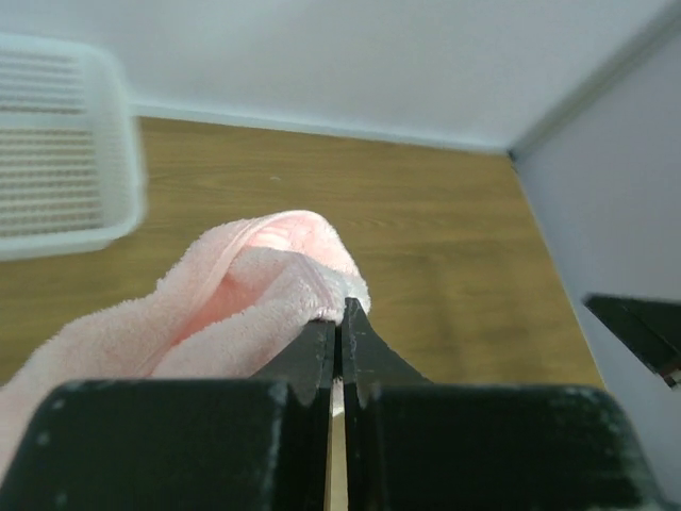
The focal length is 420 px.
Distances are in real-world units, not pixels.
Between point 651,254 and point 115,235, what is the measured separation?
83.3 centimetres

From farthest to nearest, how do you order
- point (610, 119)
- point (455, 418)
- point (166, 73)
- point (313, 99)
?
point (610, 119), point (313, 99), point (166, 73), point (455, 418)

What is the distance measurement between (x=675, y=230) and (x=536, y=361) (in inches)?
12.64

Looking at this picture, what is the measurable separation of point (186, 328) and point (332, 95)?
2.009 feet

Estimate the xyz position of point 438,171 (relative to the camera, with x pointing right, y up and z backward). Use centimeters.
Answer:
(18.8, 15.6, -79.7)

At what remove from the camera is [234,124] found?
65.6 centimetres

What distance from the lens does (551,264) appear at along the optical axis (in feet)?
2.655

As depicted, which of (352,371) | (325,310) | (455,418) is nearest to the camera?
(455,418)

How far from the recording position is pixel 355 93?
26.87 inches

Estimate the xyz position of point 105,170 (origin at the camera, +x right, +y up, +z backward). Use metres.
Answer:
(-0.307, 0.107, -0.539)

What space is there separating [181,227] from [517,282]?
1.888ft

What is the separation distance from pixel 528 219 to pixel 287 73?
550 millimetres

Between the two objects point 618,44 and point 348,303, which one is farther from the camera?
point 618,44

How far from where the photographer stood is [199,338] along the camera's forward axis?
4.99 inches

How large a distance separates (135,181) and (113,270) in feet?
0.380

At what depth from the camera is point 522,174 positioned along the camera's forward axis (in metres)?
0.937

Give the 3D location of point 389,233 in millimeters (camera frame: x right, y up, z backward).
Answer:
(80, 32, -680)

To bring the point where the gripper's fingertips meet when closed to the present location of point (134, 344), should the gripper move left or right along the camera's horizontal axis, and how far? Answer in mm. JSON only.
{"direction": "left", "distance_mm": 65}

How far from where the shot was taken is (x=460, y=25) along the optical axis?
60.1cm

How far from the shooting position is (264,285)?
0.443 ft

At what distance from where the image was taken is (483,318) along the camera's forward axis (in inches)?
26.73

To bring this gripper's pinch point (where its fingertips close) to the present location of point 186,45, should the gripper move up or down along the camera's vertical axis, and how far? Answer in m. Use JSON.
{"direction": "up", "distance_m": 0.292}

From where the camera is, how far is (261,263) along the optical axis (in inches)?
5.40

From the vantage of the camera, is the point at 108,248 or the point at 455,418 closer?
the point at 455,418

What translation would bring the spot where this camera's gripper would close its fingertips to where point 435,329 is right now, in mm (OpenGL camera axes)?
(146, -99, -482)

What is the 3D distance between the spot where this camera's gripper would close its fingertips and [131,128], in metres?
0.446

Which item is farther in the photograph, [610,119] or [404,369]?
[610,119]
